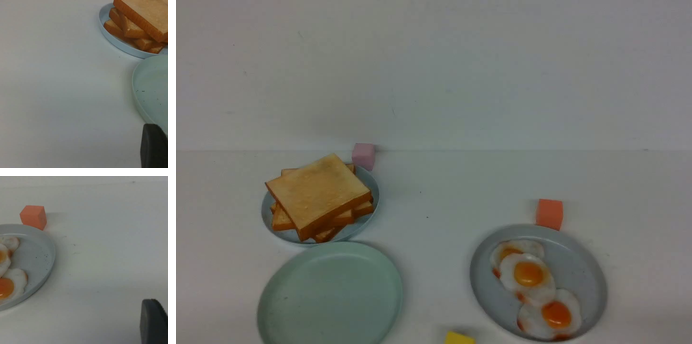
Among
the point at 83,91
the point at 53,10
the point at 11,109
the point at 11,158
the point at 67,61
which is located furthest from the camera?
the point at 53,10

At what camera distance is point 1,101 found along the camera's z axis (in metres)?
0.255

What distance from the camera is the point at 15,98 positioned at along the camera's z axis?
0.262m

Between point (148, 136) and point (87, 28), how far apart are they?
342 mm

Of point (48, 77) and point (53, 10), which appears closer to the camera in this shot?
point (48, 77)

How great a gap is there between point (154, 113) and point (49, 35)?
218mm

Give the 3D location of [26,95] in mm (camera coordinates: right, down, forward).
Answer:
(-72, 14, 269)

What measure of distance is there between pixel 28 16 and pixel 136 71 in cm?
22.3

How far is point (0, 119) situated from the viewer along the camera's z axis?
23.8cm

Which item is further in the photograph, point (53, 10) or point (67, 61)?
point (53, 10)

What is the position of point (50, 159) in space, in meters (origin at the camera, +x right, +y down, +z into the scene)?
(-0.034, 0.077, 0.216)

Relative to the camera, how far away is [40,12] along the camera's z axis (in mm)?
416

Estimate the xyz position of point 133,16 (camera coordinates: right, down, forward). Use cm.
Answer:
(8.3, -11.5, 35.3)

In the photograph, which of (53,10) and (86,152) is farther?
(53,10)

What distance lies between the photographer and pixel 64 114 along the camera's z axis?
259 mm

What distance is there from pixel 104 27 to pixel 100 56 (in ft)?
0.218

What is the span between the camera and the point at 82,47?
36.4 cm

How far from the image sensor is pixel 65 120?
0.253 meters

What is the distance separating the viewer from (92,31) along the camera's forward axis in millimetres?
408

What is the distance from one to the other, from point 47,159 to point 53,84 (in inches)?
4.17

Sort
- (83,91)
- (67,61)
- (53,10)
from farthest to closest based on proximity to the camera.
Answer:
1. (53,10)
2. (67,61)
3. (83,91)

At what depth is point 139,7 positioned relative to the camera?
36.1 cm
